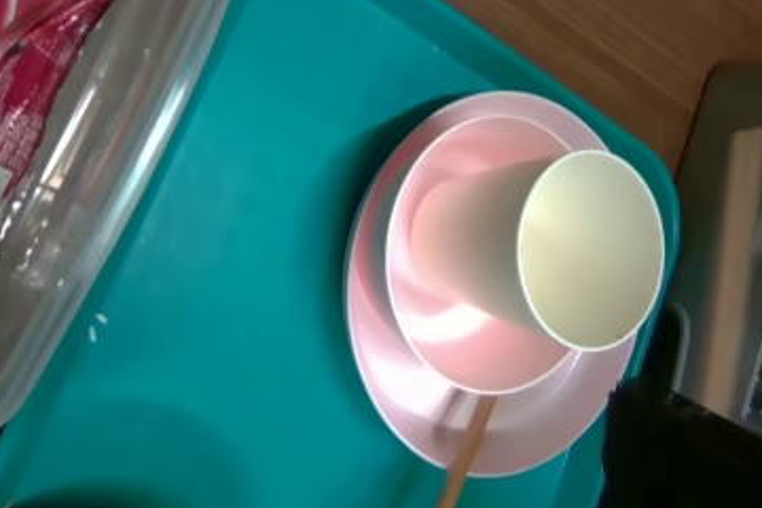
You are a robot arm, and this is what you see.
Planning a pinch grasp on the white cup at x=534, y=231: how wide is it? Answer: 6.9 centimetres
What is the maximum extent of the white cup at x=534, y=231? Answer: 9.7 centimetres
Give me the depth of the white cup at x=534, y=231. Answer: 25.1 centimetres
